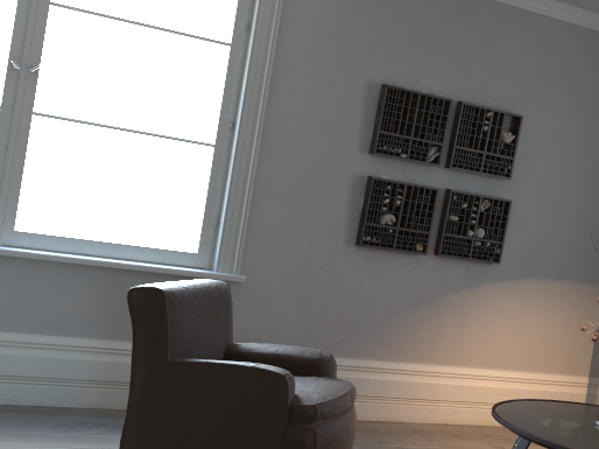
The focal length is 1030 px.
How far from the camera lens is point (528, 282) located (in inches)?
261

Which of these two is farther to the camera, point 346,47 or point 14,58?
point 346,47

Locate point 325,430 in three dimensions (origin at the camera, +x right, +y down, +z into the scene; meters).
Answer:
(0.11, 0.85, 4.28)

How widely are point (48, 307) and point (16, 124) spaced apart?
0.94m

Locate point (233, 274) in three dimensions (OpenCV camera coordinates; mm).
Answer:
(-359, 275, 5732)

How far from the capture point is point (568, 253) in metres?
6.75

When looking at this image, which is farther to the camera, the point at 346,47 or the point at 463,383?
the point at 463,383

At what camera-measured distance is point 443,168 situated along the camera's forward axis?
628 cm

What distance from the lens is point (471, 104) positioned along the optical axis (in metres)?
6.23

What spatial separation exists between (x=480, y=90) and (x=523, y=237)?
39.3 inches

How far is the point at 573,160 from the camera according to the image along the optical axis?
6.70 meters

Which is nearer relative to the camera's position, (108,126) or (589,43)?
(108,126)

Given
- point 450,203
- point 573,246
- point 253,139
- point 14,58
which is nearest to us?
point 14,58

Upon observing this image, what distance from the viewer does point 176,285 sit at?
454 centimetres

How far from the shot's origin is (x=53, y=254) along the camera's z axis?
17.4 ft

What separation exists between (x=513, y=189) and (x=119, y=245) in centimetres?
253

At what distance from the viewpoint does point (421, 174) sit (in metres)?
6.22

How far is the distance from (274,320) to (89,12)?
1949 mm

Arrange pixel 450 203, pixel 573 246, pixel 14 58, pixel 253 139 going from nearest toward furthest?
pixel 14 58
pixel 253 139
pixel 450 203
pixel 573 246

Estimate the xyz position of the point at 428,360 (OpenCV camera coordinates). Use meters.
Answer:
(0.80, 0.84, 6.37)

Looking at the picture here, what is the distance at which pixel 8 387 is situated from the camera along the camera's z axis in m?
5.30

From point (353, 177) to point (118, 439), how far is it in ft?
6.71

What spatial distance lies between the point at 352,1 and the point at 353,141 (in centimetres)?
80
